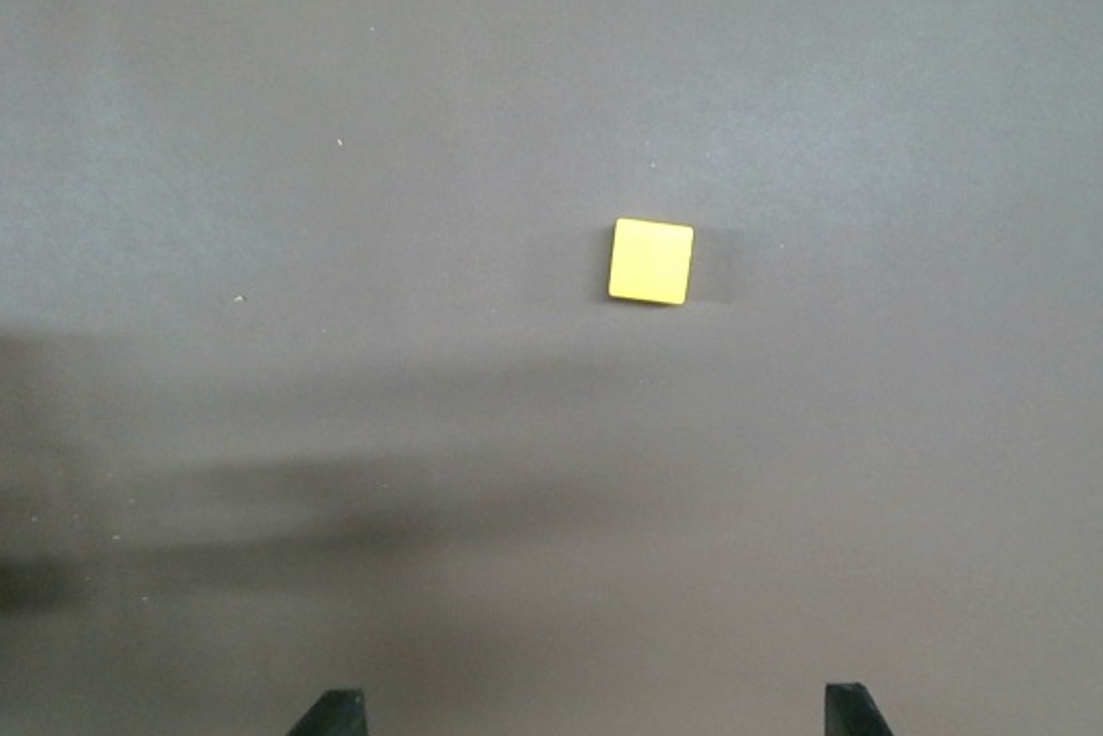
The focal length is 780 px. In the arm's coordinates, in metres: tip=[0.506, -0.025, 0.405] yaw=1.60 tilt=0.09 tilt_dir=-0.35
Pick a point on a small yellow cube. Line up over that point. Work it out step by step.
Small yellow cube: pixel (651, 262)
Going straight down, the gripper lands at: (647, 381)
Gap right in the image ~ 0.006 m
Gap up in the image ~ 0.086 m
Image right, in the arm's axes = (cos(yaw), sin(yaw)) = (cos(1.60), sin(1.60)) = (-0.029, 1.000)
Image up, in the arm's axes = (-sin(yaw), cos(yaw)) = (-1.000, -0.029)
Move = gap right * image right + gap up * image up = 0.006 * (-0.029, 1.000) + 0.086 * (-1.000, -0.029) = (-0.086, 0.004) m
Goal = tip + move = (0.506, -0.025) + (-0.086, 0.004) = (0.420, -0.021) m
Distance to move = sqrt((-0.086)**2 + 0.004**2) = 0.086 m
Lined up to begin with (within 0.02 m)? 0.086 >= 0.02, so no
